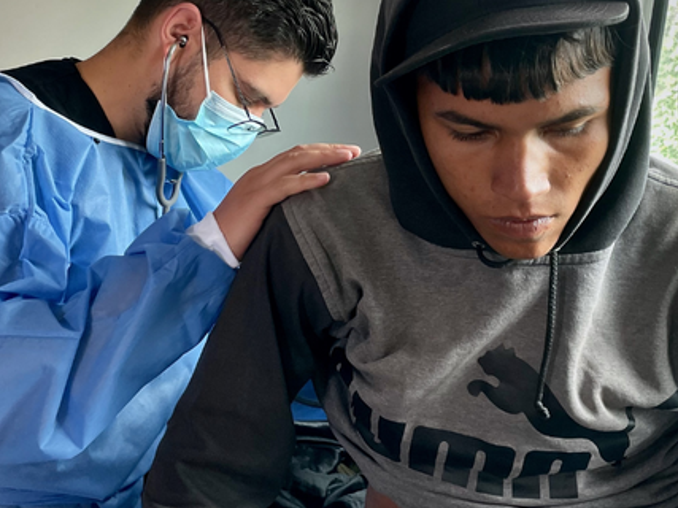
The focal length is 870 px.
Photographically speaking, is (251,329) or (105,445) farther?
(105,445)

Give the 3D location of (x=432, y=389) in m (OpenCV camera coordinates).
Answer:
(0.12, 0.17, 1.10)

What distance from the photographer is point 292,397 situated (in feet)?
3.91

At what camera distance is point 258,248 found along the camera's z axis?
1.18 m

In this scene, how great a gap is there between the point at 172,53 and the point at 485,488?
1.02m

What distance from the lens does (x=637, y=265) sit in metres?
1.07

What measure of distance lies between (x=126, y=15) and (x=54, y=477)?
150 centimetres

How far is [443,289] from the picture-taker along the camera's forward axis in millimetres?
1111

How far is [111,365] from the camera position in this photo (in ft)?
4.15

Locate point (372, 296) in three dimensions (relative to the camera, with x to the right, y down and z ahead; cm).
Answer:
(4, 5, 112)

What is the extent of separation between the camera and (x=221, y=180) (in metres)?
2.05

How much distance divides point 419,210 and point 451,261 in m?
0.08

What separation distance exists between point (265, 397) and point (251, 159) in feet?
5.12

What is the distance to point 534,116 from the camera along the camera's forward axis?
0.92 meters

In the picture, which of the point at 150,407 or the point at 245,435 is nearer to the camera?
the point at 245,435

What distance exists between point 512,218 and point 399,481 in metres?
0.41

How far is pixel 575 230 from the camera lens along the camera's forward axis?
1038mm

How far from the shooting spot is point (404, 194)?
108 cm

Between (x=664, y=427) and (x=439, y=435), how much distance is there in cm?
28

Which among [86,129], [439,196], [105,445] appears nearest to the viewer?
[439,196]

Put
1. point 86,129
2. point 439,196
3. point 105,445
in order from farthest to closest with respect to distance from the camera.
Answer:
point 86,129, point 105,445, point 439,196

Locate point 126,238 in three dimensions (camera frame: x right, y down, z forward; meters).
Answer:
(-0.42, -0.03, 1.70)

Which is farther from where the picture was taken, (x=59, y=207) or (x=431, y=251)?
(x=59, y=207)
